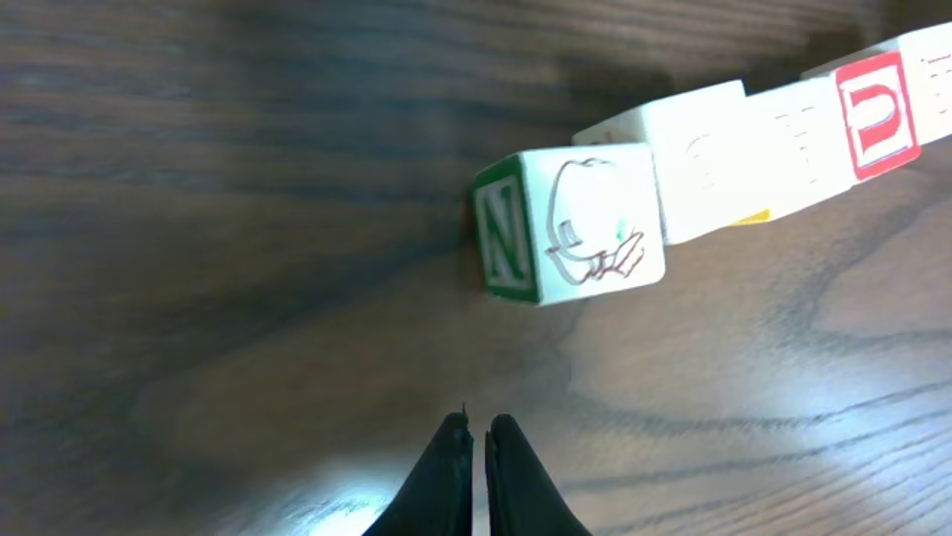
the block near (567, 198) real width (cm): 3.8
